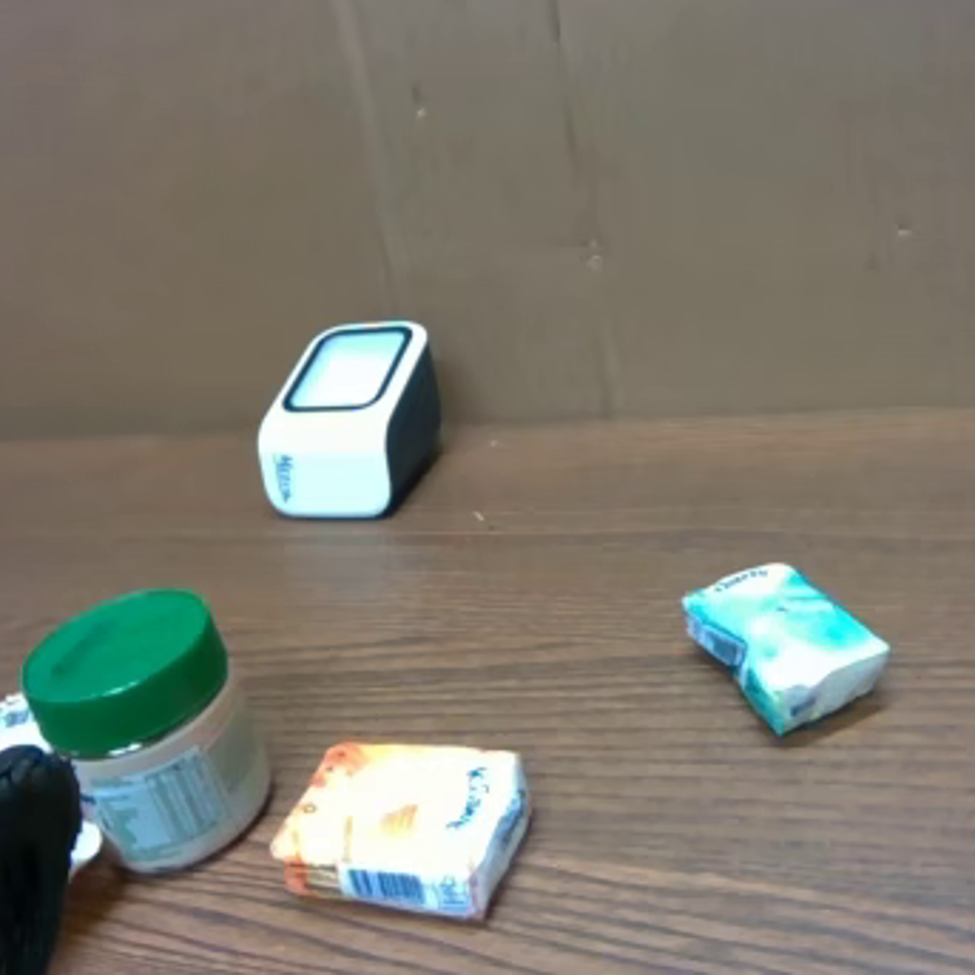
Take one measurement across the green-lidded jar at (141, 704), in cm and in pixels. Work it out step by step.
True size ≈ 10.0 cm
Opposite edges: (94, 610), (214, 852)
Size in pixels = sqrt((214 - 94)^2 + (852 - 610)^2) = 270 px
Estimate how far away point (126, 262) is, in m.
0.733
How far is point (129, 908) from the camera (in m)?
0.326
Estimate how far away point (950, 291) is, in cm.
56.0
